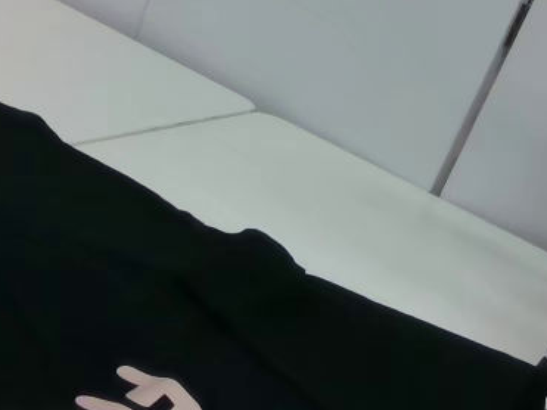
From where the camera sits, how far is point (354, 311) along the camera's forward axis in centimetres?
54.1

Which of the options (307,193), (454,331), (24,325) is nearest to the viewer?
(24,325)

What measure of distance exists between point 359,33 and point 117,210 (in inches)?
16.50

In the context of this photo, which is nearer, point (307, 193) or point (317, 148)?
point (307, 193)

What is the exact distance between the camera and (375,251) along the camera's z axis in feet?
2.264

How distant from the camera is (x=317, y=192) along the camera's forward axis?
2.518 ft

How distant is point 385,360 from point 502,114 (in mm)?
424

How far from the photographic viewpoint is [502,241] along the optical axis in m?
0.844

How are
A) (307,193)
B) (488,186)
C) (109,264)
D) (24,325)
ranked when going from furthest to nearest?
1. (488,186)
2. (307,193)
3. (109,264)
4. (24,325)

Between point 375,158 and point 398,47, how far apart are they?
0.115m

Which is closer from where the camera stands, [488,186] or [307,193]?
[307,193]

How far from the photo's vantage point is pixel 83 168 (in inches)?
23.90

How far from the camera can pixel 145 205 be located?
0.589 m

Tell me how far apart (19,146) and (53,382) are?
0.251 metres

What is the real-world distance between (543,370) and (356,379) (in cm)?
10.7

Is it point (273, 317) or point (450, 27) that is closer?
point (273, 317)

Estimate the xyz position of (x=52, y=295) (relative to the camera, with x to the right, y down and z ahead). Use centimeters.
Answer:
(-11.1, 4.5, 45.0)

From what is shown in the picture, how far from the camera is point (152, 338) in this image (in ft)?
1.480

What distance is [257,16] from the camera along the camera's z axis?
3.087 ft

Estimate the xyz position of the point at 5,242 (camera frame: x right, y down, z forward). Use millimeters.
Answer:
(-144, 20, 480)

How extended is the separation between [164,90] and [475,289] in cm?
35.4

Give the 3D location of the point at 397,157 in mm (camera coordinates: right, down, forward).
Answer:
(125, -49, 912)

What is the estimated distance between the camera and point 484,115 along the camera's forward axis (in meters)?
0.871
